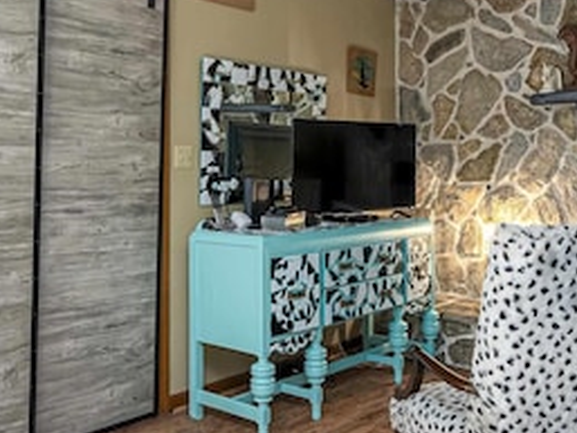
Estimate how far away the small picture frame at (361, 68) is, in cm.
485.2
